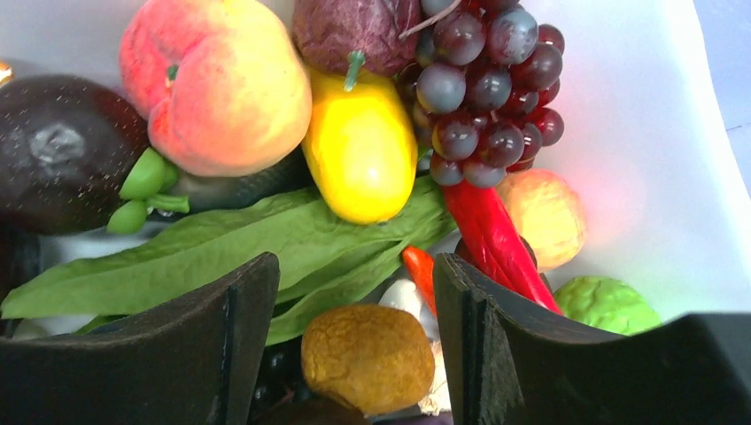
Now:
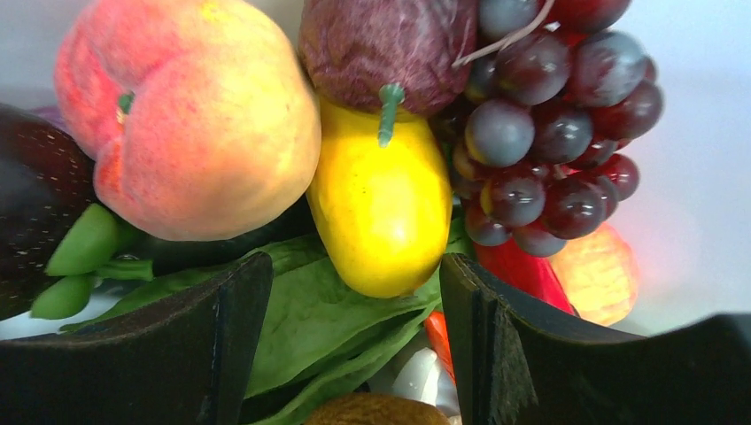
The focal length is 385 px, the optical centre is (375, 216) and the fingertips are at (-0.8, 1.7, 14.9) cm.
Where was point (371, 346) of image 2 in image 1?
[358, 266]
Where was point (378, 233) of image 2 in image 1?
[357, 171]
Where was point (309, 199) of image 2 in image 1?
[304, 149]
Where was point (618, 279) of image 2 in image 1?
[566, 219]
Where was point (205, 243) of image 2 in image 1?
[228, 182]
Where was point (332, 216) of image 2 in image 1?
[322, 159]
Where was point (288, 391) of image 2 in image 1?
[292, 299]
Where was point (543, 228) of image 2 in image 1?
[481, 161]
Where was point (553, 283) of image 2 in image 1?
[503, 217]
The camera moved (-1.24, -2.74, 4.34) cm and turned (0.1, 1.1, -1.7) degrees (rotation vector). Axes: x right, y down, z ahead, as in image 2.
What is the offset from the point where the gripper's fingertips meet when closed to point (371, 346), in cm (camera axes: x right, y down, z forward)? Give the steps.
Same point in image 1: (358, 266)
Lens distortion: small
With the camera's turn undone = (358, 266) rotated by (-0.1, -1.1, 1.7) degrees = (349, 266)
Shift in y = 266 − 346 = -80 px
Pixels from centre = 266 − 216 = 50 px
Depth = (focal length × move down − pixels from centre × move ahead) / shift = (385 × (-2.74) − 50 × 4.34) / (-80) = (-1054.9 − 217) / (-80) = -1271.9 / (-80) = 15.9 cm
Right of the camera = (x − centre x) × depth / focal length = (371 − 375) × 15.9 / 385 = -0.2 cm
Down from the camera = (y − centre y) × depth / focal length = (346 − 216) × 15.9 / 385 = 5.4 cm
Offset = (right, down, depth) − fingertips = (-0.2, 5.4, 15.9) − (-0.8, 1.7, 14.9) = (0.6, 3.7, 1.0) cm
Between the fingers? no
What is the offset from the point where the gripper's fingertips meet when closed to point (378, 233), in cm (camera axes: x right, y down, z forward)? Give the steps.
Same point in image 1: (357, 171)
Lens distortion: small
With the camera's turn undone = (357, 171) rotated by (-0.1, -1.1, 1.7) degrees = (351, 171)
Shift in y = 171 − 233 = -62 px
Pixels from centre = 171 − 216 = -45 px
Depth = (focal length × move down − pixels from centre × move ahead) / shift = (385 × (-2.74) − (-45) × 4.34) / (-62) = (-1054.9 − (-195.3)) / (-62) = -859.6 / (-62) = 13.9 cm
Right of the camera = (x − centre x) × depth / focal length = (378 − 375) × 13.9 / 385 = 0.1 cm
Down from the camera = (y − centre y) × depth / focal length = (233 − 216) × 13.9 / 385 = 0.6 cm
Offset = (right, down, depth) − fingertips = (0.1, 0.6, 13.9) − (-0.8, 1.7, 14.9) = (0.9, -1.1, -1.0) cm
Between the fingers? maybe
